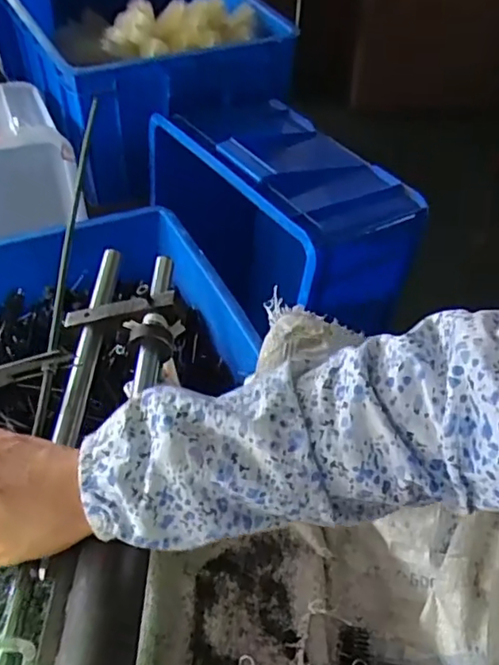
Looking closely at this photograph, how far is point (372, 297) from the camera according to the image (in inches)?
37.05

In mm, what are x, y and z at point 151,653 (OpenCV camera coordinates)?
(-64, 207, 363)

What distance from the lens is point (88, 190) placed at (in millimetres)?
973

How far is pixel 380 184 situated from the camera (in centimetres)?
87.9

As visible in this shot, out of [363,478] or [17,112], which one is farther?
[17,112]

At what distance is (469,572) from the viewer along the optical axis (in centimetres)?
41.8

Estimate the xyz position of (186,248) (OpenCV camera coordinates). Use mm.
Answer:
(-89, -118, 854)

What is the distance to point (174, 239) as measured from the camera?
876 millimetres

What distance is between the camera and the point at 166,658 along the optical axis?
37.0cm

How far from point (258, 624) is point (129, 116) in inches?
30.04

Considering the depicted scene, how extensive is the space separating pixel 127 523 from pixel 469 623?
0.878ft

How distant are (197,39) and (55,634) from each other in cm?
94.9

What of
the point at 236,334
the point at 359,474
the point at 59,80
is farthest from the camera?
the point at 59,80

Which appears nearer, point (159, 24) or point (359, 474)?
point (359, 474)

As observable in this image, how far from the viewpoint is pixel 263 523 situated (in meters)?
0.320

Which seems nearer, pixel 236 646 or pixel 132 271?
pixel 236 646

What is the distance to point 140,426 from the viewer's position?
0.311 metres

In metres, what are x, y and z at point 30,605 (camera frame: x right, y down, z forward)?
(-0.124, 0.154, 0.322)

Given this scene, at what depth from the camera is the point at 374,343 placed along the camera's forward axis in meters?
0.325

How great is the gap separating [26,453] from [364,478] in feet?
0.613

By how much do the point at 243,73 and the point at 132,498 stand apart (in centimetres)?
79.6

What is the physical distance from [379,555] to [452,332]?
0.251 metres

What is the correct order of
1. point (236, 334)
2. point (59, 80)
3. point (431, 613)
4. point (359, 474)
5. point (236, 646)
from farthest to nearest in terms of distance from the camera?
point (59, 80) > point (236, 334) > point (431, 613) > point (236, 646) > point (359, 474)
